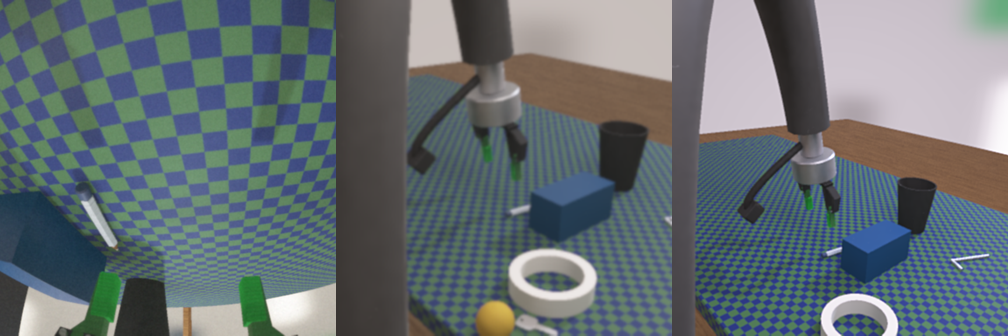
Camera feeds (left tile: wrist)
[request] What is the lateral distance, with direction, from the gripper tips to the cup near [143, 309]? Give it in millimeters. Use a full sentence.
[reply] The left/right displacement of the cup near [143, 309] relative to the tool tip is 54 mm left.
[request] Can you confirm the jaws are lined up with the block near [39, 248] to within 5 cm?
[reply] no
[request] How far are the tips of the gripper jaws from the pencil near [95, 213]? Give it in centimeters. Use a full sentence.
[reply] Right now, the pencil near [95, 213] is 7.3 cm from the gripper tips.
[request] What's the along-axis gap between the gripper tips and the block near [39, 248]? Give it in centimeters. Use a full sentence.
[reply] In the gripper's forward direction, the gap from the tips to the block near [39, 248] measures 1.1 cm.
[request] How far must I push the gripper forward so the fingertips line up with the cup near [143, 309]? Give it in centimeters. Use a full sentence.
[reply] Counting only the direction the gripper points, the cup near [143, 309] is ahead of the jaw tips by 3.4 cm.
